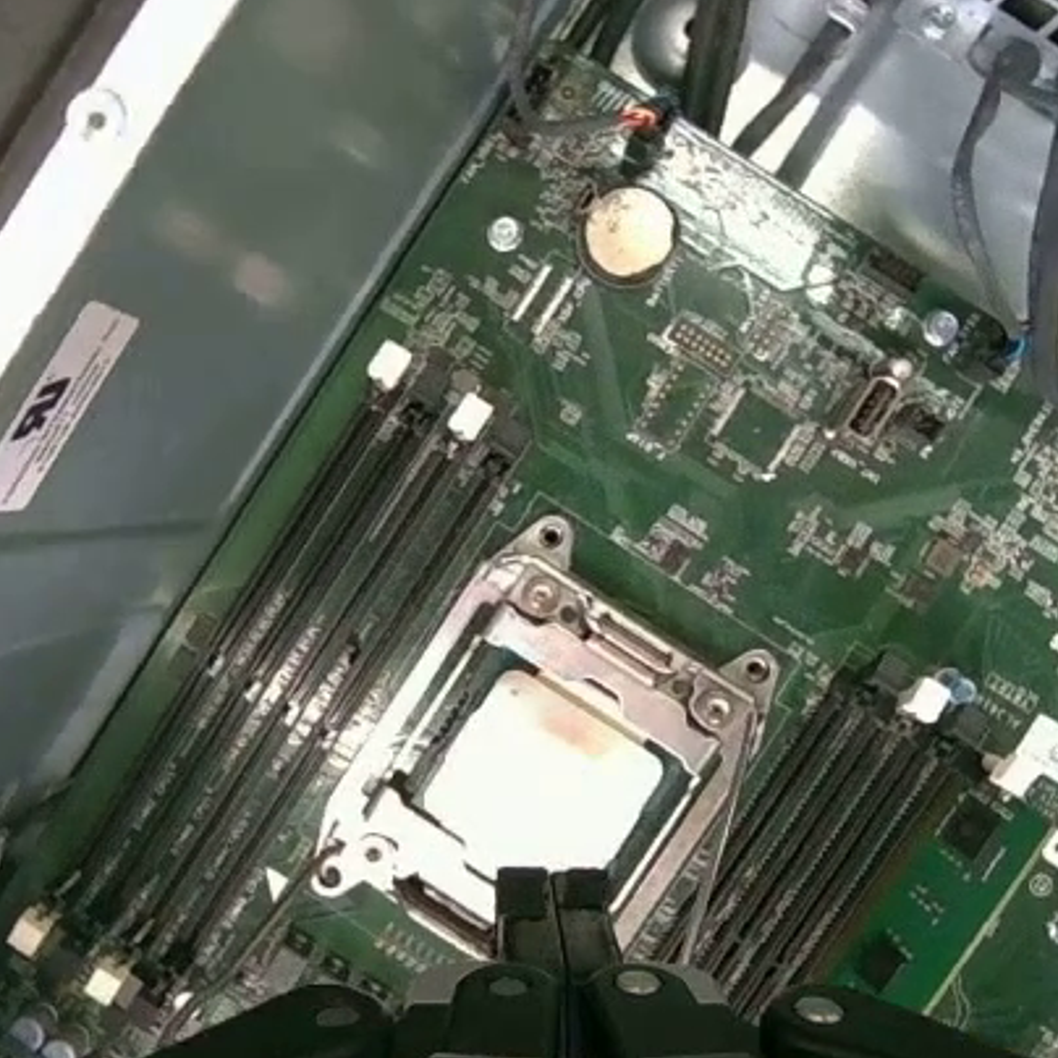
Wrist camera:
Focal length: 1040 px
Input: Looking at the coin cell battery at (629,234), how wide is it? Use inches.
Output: I'd say 0.8 in.
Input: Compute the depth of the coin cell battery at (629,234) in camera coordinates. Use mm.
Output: Close to 230 mm.
